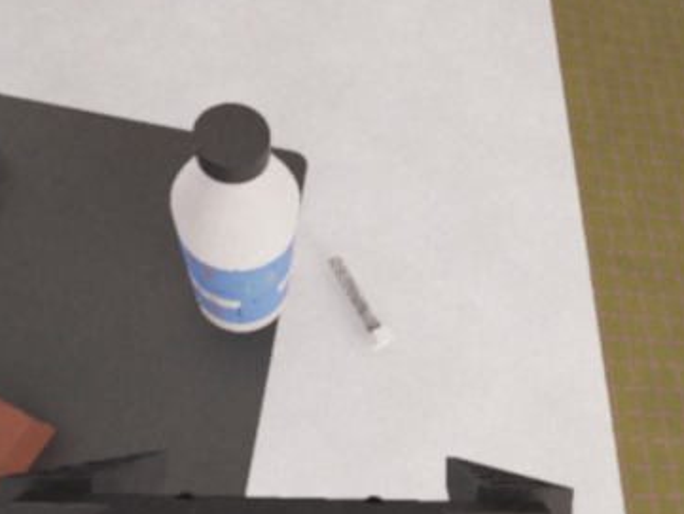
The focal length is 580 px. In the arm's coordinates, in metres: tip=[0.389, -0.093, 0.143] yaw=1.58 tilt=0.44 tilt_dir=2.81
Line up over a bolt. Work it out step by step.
Bolt: pixel (360, 306)
Spot straight below the gripper: (280, 493)
Error right in the image ≈ 0.042 m
Error up in the image ≈ 0.113 m
Image right, in the arm's axes = (cos(yaw), sin(yaw)) = (cos(1.58), sin(1.58)) = (-0.009, 1.000)
Image up, in the arm's axes = (-sin(yaw), cos(yaw)) = (-1.000, -0.009)
Move = error right · image right + error up · image up = 0.042 · (-0.009, 1.000) + 0.113 · (-1.000, -0.009) = (-0.113, 0.041) m
Goal = tip + move = (0.389, -0.093) + (-0.113, 0.041) = (0.276, -0.052) m
Length of the move = √((-0.113)² + 0.041²) = 0.120 m
Lined up before the move (within 0.02 m)? 0.120 ≥ 0.02, so no
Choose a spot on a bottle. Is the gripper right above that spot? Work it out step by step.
Bottle: pixel (235, 219)
Spot straight below the gripper: (280, 493)
Error right in the image ≈ -0.031 m
Error up in the image ≈ 0.103 m
Image right, in the arm's axes = (cos(yaw), sin(yaw)) = (cos(1.58), sin(1.58)) = (-0.009, 1.000)
Image up, in the arm's axes = (-sin(yaw), cos(yaw)) = (-1.000, -0.009)
Move = error right · image right + error up · image up = -0.031 · (-0.009, 1.000) + 0.103 · (-1.000, -0.009) = (-0.103, -0.032) m
Goal = tip + move = (0.389, -0.093) + (-0.103, -0.032) = (0.286, -0.125) m
Length of the move = √((-0.103)² + (-0.032)²) = 0.108 m
Lined up (within 0.02 m)? 0.108 ≥ 0.02, so no
